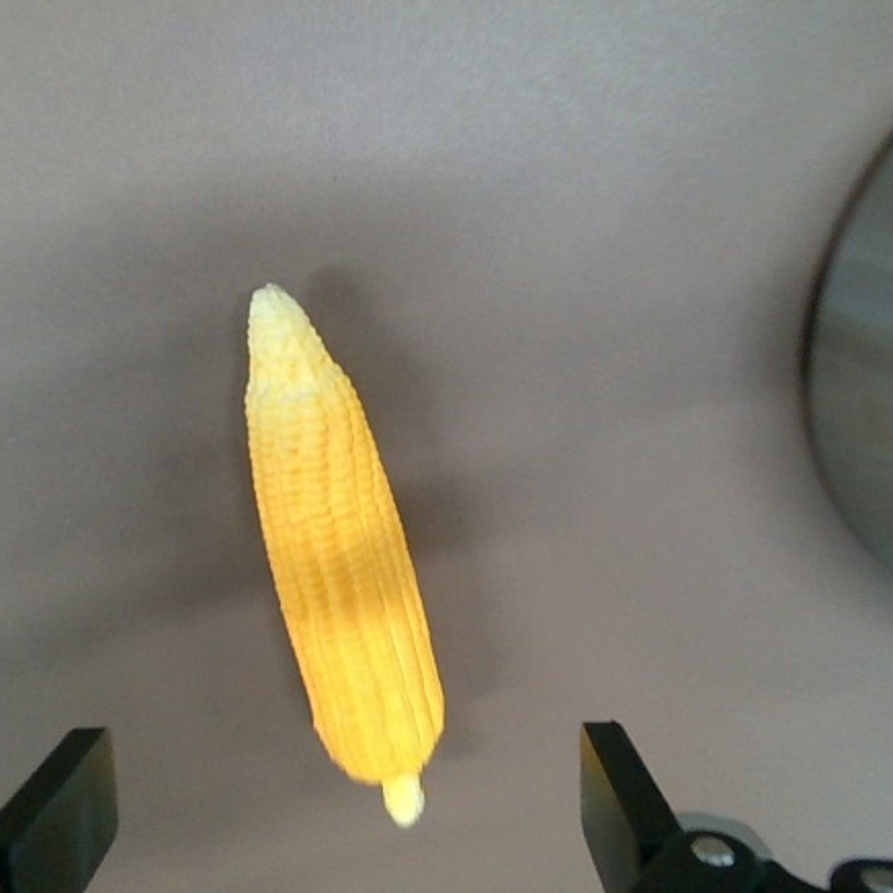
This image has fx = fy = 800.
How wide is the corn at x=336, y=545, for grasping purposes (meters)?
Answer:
About 0.046 meters.
